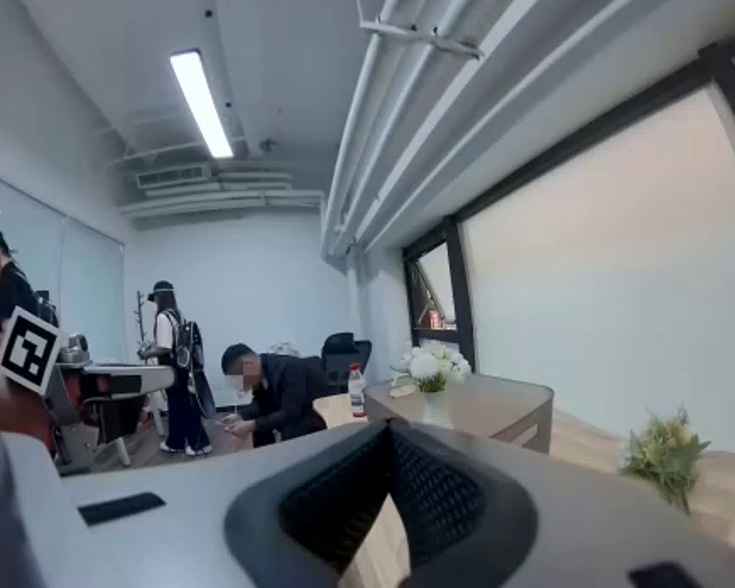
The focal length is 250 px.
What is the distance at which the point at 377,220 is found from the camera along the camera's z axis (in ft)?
7.567

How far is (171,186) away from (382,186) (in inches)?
105.98

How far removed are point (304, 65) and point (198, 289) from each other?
2.772 m

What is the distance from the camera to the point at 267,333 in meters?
3.137

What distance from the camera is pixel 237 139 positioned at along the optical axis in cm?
233.9

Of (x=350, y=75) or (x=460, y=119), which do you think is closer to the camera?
(x=460, y=119)

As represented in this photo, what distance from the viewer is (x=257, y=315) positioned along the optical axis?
3.136m

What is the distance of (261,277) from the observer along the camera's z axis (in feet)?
10.496

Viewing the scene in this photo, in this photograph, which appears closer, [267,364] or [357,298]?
[267,364]

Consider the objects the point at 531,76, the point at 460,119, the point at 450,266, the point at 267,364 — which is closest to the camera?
the point at 531,76

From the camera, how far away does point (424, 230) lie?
2011 millimetres

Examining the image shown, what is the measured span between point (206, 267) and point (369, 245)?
2.114m

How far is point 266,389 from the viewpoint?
1.433 meters

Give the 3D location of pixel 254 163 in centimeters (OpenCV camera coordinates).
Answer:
(-141.6, -160.0, 285.4)

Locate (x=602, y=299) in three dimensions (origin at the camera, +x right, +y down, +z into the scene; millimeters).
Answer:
(921, 24, 771)

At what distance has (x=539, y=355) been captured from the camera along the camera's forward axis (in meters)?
1.108

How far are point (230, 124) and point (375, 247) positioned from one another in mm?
2054

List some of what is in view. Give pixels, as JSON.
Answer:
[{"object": "yellow flowers", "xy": [664, 455]}]
